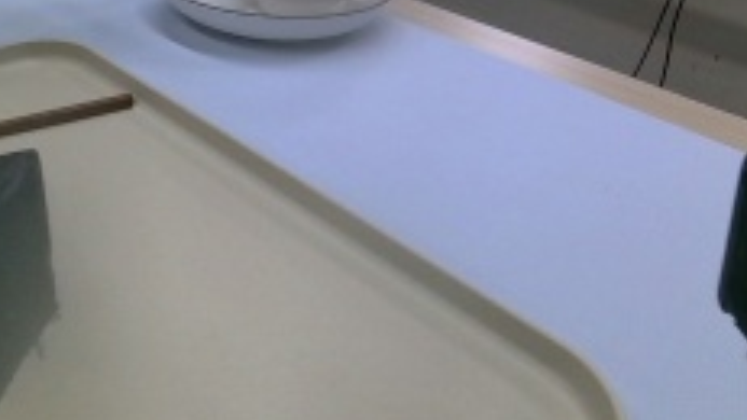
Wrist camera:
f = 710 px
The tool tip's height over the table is 142 mm.
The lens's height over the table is 204 mm.
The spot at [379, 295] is 0 mm above the table.
